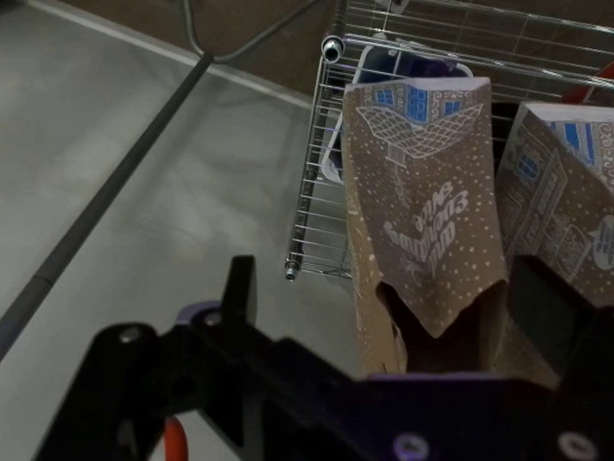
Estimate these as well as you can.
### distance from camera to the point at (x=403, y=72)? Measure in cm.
77.2cm

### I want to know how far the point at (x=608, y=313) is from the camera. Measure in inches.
4.8in

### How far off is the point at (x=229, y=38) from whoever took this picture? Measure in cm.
157.8cm

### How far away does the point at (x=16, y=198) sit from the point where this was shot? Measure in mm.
895mm

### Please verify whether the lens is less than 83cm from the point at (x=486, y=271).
yes

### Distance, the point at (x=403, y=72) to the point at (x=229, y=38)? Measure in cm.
98.8cm

